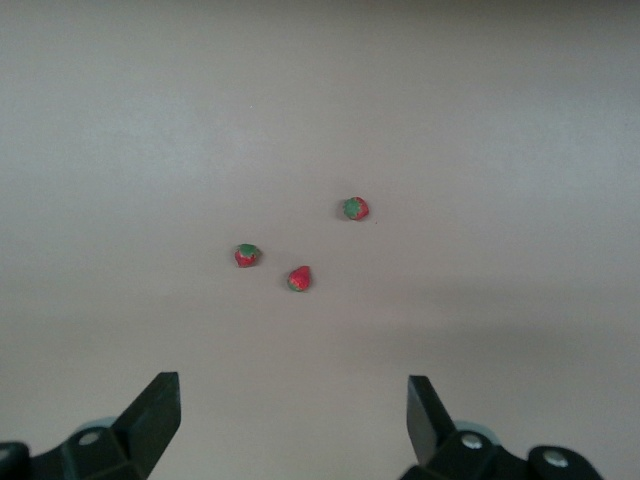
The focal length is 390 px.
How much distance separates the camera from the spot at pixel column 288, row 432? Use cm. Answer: 60.7 centimetres
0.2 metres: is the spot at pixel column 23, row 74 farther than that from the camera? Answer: Yes
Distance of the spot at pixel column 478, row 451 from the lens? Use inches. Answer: 3.9 inches
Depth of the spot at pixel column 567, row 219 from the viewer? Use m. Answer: 0.562 metres
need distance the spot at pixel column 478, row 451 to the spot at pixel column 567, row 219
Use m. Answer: 0.568 metres
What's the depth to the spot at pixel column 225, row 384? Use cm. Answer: 59.8 centimetres
